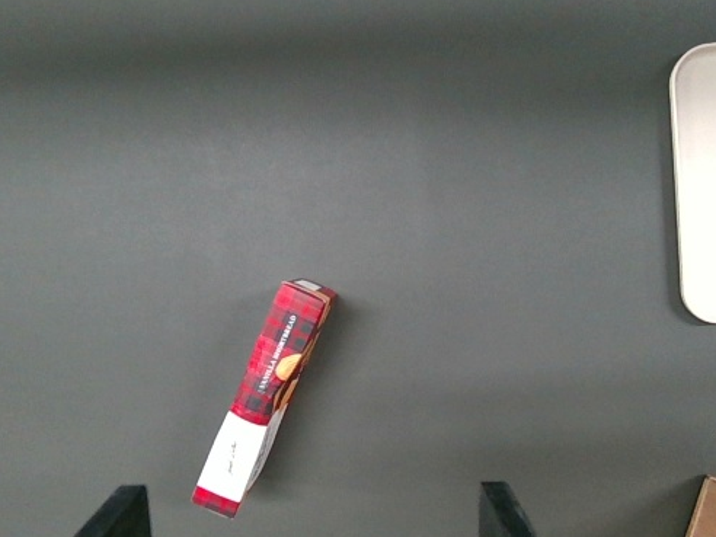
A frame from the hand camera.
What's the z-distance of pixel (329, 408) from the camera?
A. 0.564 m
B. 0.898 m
A
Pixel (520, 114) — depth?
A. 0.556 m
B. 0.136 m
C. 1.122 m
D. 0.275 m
A
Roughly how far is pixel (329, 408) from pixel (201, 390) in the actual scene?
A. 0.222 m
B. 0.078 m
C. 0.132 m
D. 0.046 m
C
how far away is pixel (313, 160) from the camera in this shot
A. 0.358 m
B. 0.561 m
B
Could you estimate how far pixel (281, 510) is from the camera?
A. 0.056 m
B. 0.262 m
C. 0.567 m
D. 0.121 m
C
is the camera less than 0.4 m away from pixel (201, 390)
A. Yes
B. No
B
